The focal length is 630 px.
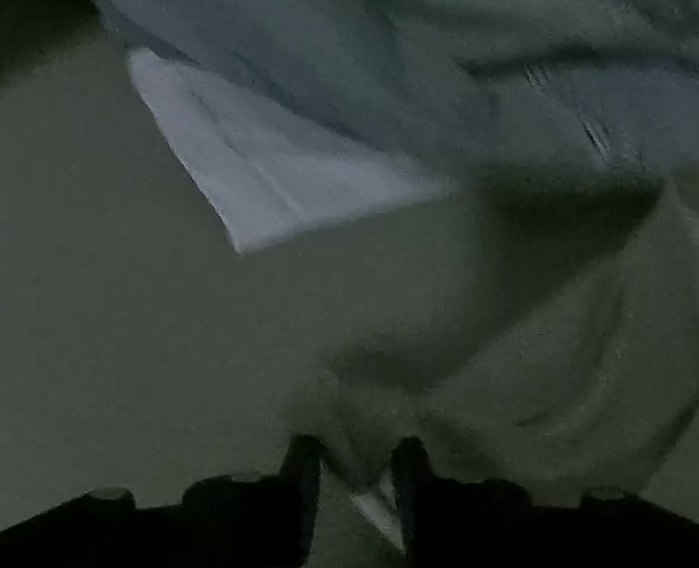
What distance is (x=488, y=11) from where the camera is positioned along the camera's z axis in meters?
0.22

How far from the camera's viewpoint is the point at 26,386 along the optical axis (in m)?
0.18

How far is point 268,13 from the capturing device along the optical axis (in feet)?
0.70

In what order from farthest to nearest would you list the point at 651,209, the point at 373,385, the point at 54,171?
the point at 651,209 > the point at 54,171 > the point at 373,385

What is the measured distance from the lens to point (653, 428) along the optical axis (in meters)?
0.21

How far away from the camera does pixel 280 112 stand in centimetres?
26.3

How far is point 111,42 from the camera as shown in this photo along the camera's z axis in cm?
29.2

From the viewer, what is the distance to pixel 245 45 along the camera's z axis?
224 mm

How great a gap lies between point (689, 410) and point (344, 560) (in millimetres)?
145

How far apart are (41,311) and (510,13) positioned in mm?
206

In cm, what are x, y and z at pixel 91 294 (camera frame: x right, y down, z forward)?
(-8.9, 0.3, 20.3)

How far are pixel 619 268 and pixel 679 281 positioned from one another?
0.108ft

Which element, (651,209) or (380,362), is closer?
(380,362)

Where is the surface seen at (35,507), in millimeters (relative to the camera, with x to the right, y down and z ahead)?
(-91, 64, 157)

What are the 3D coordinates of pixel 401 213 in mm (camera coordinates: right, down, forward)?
(21, -28, 246)

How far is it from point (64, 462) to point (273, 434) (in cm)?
6.4

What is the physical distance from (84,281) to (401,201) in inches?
4.90

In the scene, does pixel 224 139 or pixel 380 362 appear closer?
pixel 380 362

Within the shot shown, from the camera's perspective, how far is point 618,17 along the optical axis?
0.24 meters

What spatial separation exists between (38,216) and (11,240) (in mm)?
15

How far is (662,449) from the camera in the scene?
7.93 inches

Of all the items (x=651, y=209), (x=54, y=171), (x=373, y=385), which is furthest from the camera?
(x=651, y=209)
